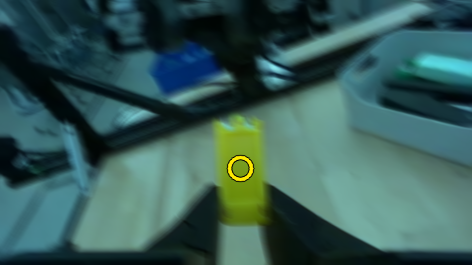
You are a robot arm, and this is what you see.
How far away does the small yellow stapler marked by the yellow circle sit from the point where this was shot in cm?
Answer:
9.3
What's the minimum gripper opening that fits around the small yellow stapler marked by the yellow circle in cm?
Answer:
1.7
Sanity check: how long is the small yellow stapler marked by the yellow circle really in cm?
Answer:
3.9
